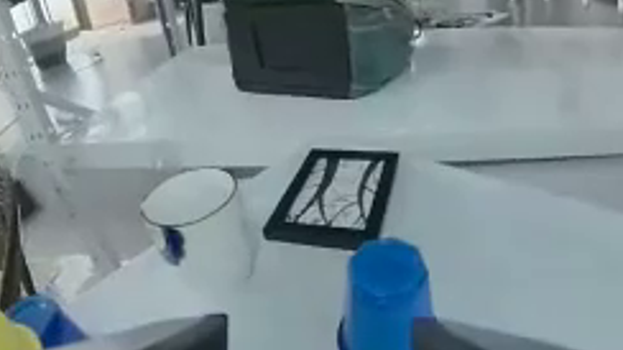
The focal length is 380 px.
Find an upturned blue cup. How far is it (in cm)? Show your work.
Position in the image: (386, 310)
Edge pixels: (346, 304), (430, 316)
Span in pixels = sqrt((430 - 346)^2 + (316 - 304)^2) = 85 px
True span ≈ 5.1 cm
Depth = focal length * true span / span in pixels = 380 * 5.1 / 85 = 22.8 cm
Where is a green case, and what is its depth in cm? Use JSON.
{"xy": [317, 24], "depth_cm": 59.0}
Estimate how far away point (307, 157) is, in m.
0.474
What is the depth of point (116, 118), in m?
0.689
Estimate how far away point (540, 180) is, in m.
0.528
